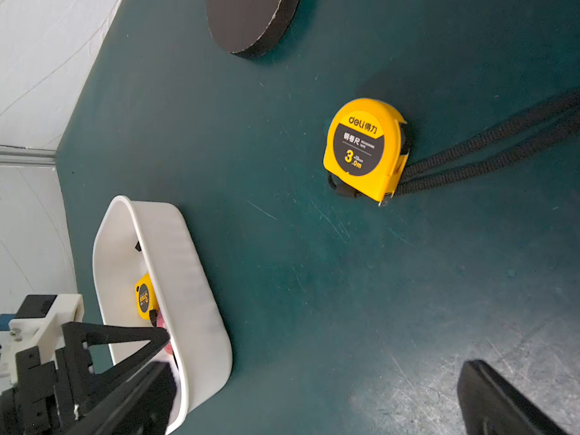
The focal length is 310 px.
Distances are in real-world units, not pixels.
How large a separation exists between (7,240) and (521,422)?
894mm

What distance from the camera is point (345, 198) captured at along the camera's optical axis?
243 mm

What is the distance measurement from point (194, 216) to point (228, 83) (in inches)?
6.04

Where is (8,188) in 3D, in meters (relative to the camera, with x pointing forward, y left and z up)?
(0.709, 0.618, 0.060)

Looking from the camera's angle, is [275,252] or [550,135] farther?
[275,252]

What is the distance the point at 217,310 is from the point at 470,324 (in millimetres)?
256

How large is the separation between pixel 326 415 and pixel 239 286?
0.463 ft

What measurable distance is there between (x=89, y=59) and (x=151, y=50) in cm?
25.5

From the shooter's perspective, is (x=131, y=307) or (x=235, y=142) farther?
(x=131, y=307)

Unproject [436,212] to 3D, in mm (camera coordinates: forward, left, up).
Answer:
(197, -97, 3)

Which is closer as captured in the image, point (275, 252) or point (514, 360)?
point (514, 360)

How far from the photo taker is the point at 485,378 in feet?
0.266

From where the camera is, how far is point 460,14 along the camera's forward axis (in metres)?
0.183

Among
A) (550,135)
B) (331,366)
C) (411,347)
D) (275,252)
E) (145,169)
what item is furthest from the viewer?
(145,169)

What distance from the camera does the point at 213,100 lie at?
35.2 cm

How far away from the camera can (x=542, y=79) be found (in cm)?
15.8

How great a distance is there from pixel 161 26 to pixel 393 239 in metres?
0.415

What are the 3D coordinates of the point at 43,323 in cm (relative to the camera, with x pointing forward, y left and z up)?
(25.5, 19.3, -7.7)

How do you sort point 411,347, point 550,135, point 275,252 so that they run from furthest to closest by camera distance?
point 275,252, point 411,347, point 550,135

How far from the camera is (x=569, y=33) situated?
15.0 cm

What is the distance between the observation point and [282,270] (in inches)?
11.46

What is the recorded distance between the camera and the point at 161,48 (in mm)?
425

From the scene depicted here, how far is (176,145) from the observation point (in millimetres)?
409
